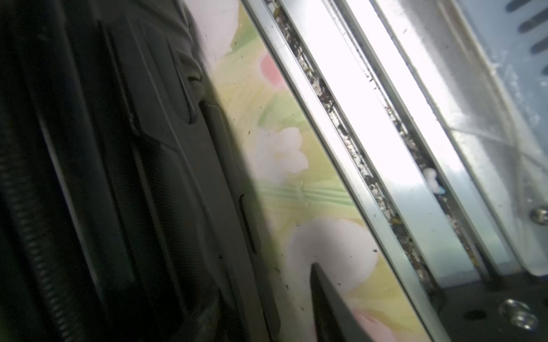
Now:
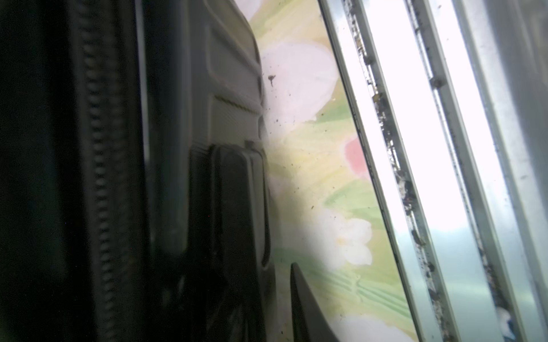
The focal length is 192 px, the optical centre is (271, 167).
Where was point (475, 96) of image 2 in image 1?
out of view
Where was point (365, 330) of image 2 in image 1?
[319, 231]
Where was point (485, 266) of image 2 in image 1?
[406, 134]
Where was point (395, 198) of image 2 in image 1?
[312, 97]
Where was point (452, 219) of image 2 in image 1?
[363, 97]
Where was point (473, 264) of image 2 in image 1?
[392, 136]
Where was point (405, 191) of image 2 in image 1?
[321, 88]
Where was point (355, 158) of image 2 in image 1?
[271, 72]
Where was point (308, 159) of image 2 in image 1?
[235, 88]
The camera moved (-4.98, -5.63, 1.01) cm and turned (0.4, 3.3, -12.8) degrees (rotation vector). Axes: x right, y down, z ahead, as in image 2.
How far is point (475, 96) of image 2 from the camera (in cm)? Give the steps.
Match in image 1: out of view, so can't triangulate
Estimated depth: about 10.2 cm
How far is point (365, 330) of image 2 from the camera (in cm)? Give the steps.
Match in image 1: (319, 231)
Lens distortion: small, but non-square pixels can throw off triangulation
Estimated depth: about 13.7 cm
